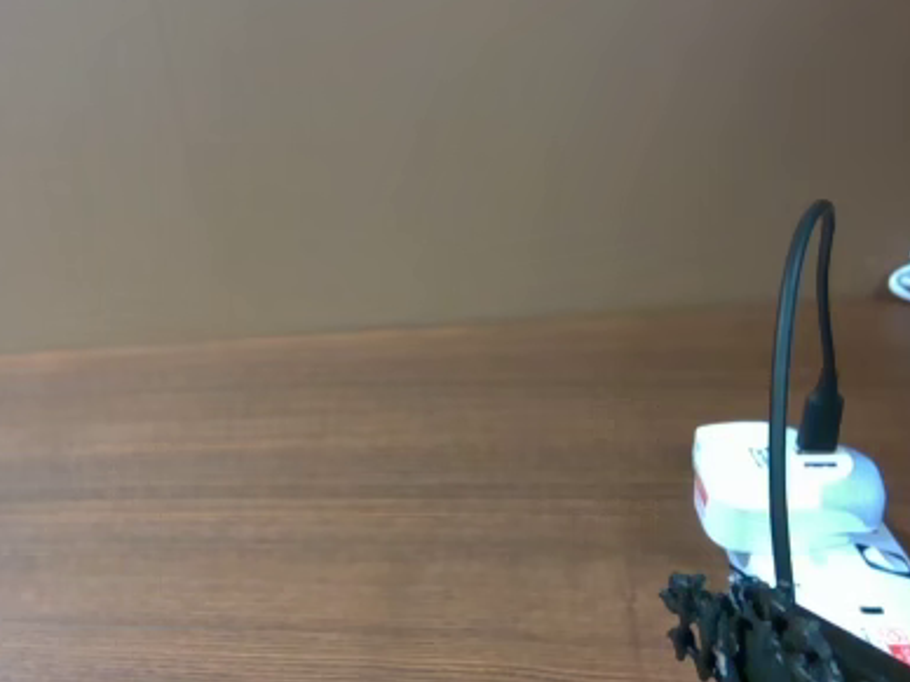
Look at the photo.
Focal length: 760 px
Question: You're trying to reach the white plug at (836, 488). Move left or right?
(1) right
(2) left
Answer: (1)

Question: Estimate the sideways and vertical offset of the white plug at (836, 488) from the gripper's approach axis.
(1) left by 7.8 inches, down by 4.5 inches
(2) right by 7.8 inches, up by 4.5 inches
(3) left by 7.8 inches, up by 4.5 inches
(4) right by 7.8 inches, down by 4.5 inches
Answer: (4)

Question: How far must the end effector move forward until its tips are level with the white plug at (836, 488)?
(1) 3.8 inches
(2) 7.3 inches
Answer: (2)

